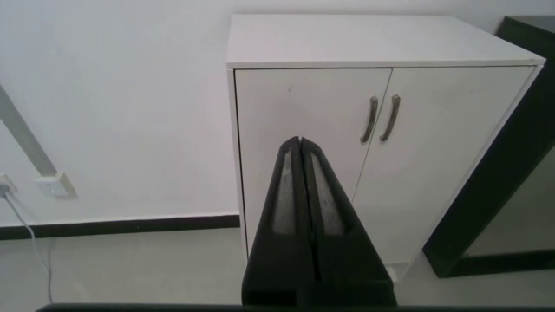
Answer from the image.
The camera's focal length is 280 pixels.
From the viewpoint of this photo, the spot at [269, 109] is 43.7 cm away.
The depth of the spot at [429, 260] is 96.8 cm.
The spot at [351, 82] lies at roughly 42.8 cm from the camera.
